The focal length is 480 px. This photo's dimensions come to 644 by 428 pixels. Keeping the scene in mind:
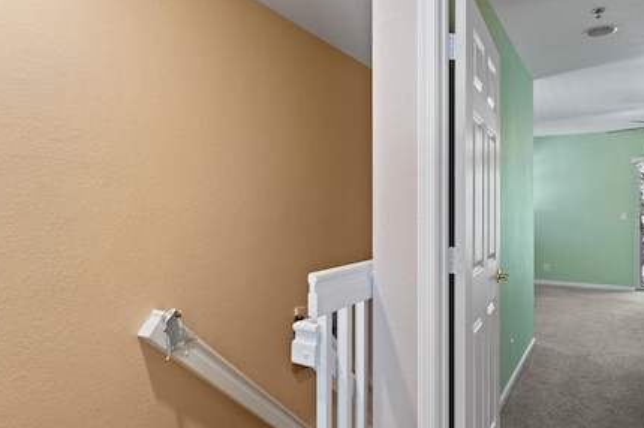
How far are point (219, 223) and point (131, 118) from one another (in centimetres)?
64

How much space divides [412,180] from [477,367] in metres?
0.82

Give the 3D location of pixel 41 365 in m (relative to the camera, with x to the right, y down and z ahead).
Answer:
(-0.95, 0.51, 1.65)

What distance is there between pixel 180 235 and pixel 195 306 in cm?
33

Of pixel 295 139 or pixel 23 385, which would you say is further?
pixel 295 139

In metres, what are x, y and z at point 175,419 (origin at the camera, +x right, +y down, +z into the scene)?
(-0.63, 0.90, 2.09)

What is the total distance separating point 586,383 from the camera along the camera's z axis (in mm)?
3361

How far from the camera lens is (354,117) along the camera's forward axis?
3459 millimetres

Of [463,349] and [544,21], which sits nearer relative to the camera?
[463,349]

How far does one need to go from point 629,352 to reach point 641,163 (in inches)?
160

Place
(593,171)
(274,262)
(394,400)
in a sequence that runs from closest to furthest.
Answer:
(394,400) → (274,262) → (593,171)

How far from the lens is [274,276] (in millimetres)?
2693

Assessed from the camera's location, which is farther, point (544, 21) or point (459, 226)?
point (544, 21)

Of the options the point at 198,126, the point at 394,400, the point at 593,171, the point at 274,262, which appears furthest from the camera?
the point at 593,171

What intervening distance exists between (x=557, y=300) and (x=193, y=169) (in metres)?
5.89

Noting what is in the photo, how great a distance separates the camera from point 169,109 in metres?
2.10

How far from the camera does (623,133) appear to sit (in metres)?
7.07

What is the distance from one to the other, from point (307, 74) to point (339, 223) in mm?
998

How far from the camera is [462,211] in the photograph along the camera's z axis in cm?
152

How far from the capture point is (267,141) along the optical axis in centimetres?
264

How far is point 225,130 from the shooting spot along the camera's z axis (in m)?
2.38

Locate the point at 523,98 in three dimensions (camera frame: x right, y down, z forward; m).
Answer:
(1.53, -0.88, 3.59)

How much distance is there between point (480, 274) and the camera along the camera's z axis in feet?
5.89
